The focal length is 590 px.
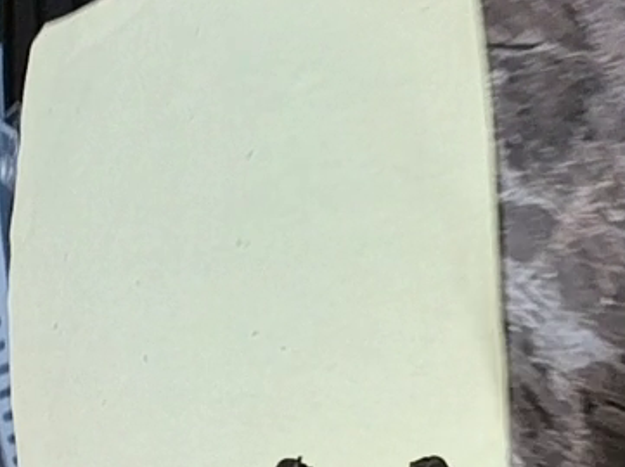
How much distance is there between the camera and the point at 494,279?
14.4 centimetres

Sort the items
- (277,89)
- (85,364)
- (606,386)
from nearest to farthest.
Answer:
1. (606,386)
2. (277,89)
3. (85,364)

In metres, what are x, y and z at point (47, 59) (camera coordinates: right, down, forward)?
(-0.124, -0.078, 0.249)

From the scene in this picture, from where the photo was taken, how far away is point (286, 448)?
0.17 metres

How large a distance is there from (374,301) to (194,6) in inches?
5.02

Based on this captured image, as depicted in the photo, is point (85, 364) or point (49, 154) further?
point (49, 154)

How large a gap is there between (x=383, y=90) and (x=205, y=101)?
0.221ft

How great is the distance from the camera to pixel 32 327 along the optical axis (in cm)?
23.7

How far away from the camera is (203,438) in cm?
18.8

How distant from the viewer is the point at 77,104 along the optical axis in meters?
0.23

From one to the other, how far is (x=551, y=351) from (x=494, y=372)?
0.01 m

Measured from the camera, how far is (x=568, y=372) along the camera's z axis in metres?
0.13

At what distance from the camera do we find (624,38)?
0.13 meters

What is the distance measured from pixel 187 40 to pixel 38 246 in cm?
11.0

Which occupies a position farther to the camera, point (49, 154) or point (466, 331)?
point (49, 154)

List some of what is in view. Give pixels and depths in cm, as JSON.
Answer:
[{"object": "pale yellow music sheet", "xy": [255, 232], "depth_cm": 18.3}]

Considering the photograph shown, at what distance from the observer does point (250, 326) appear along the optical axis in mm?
182

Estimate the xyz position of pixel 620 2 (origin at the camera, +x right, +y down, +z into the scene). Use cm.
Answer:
(7.9, -5.9, 13.0)
